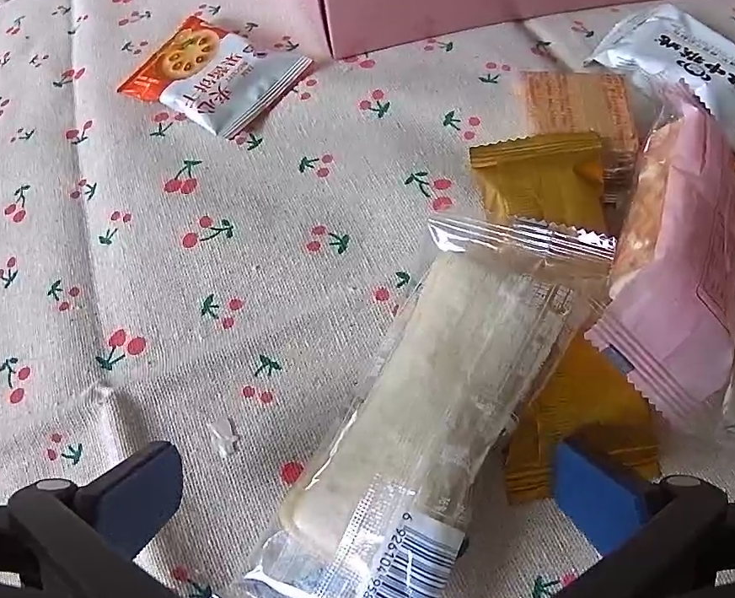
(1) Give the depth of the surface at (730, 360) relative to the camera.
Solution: 137 mm.
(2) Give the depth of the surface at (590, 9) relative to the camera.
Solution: 252 mm.
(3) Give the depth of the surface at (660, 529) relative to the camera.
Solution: 79 mm.
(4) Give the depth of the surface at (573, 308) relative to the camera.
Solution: 146 mm.
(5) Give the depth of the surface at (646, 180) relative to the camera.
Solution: 160 mm.
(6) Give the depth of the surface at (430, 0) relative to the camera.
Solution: 227 mm.
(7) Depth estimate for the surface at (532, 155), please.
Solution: 178 mm.
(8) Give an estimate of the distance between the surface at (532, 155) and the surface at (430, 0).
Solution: 93 mm.
